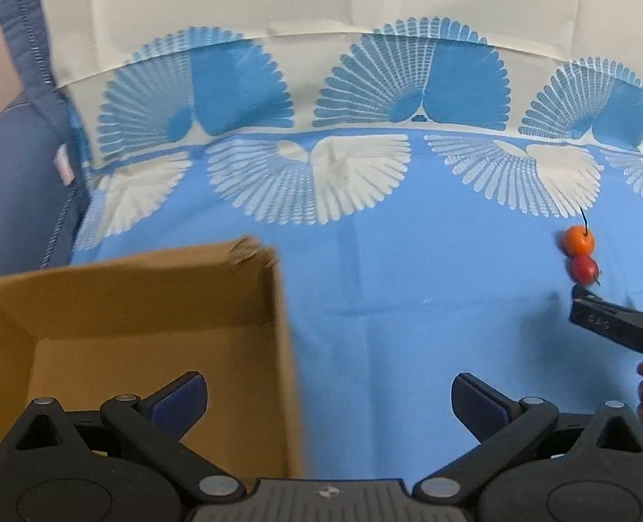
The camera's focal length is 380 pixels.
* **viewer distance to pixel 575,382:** 27.9 centimeters
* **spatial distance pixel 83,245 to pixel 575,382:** 57.8 centimeters
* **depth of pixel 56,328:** 28.2 centimeters
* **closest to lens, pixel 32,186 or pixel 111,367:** pixel 111,367
